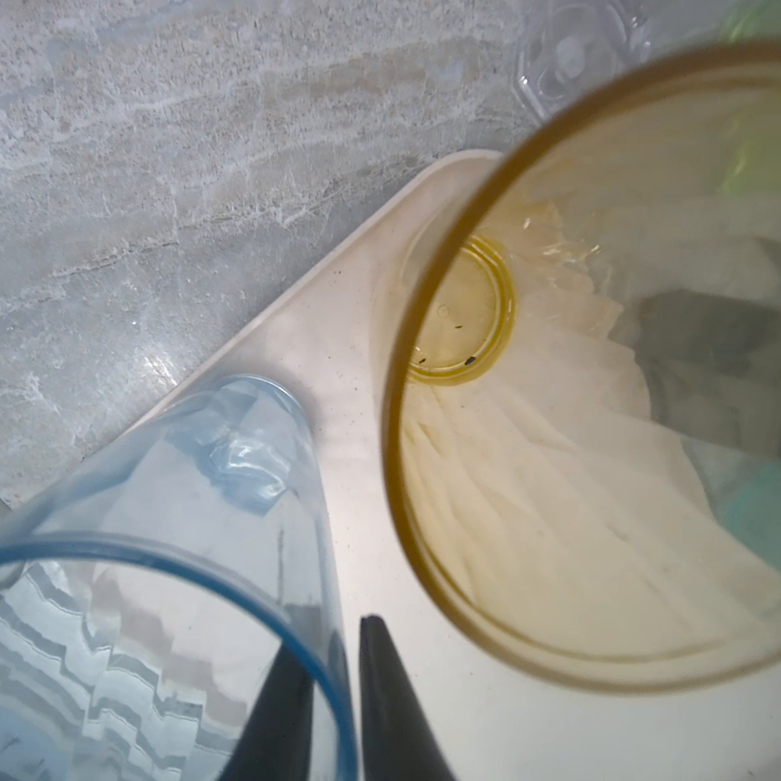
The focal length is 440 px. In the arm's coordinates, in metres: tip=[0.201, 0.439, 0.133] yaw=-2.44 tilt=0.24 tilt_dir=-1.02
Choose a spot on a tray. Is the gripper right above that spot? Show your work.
Tray: pixel (750, 727)
Where the gripper would land: (346, 640)
Error right in the picture ≈ 0.246 m
Error up in the picture ≈ -0.166 m
Picture right, in the arm's axes = (cos(yaw), sin(yaw)) = (cos(-2.44), sin(-2.44)) = (-0.764, -0.645)
Picture up, in the arm's axes = (-sin(yaw), cos(yaw)) = (0.645, -0.764)
Move = error right * picture right + error up * picture up = 0.246 * (-0.764, -0.645) + (-0.166) * (0.645, -0.764) = (-0.295, -0.032) m
New position = tip + move = (0.201, 0.439) + (-0.295, -0.032) = (-0.094, 0.407) m
Length of the move = sqrt((-0.295)^2 + (-0.032)^2) = 0.297 m
Lined up (within 0.02 m)? 0.297 >= 0.02, so no
